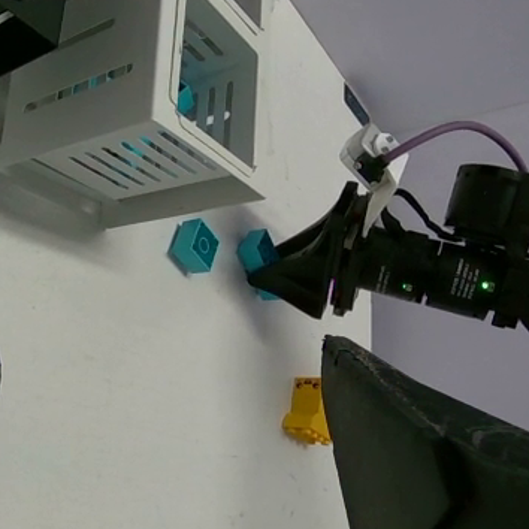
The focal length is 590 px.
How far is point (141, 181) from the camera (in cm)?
35.9
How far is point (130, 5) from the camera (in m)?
0.29
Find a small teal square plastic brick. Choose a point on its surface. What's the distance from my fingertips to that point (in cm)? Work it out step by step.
Where the fingertips would meet: at (157, 348), depth ≈ 14.9 cm
Small teal square plastic brick: at (195, 245), depth ≈ 48.1 cm
Forward = object depth − fingertip depth = 48.1 − 14.9 = 33.2 cm
Right of the fingertips ≈ 1.9 cm
Down from the fingertips ≈ -4.6 cm
Distance = √(forward² + right² + down²) = √(33.2² + 1.9² + (-4.6)²) = 33.6 cm
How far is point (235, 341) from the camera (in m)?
0.55
